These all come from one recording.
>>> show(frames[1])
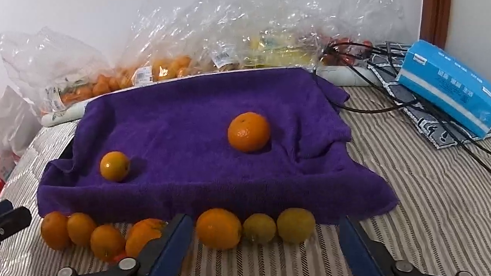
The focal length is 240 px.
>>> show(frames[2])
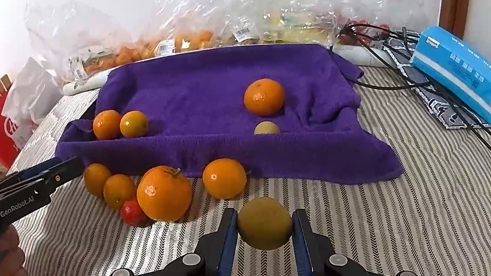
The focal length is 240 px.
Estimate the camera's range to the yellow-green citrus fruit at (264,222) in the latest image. ~10.0 cm
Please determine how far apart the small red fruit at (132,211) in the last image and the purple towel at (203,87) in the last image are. ~20.4 cm
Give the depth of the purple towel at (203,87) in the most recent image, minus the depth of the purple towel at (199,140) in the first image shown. 4.7 cm
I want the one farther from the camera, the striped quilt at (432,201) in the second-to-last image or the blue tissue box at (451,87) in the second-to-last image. the blue tissue box
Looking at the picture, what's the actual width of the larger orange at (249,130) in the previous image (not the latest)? ~4.4 cm
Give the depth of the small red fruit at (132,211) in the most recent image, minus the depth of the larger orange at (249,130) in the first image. -6.2 cm
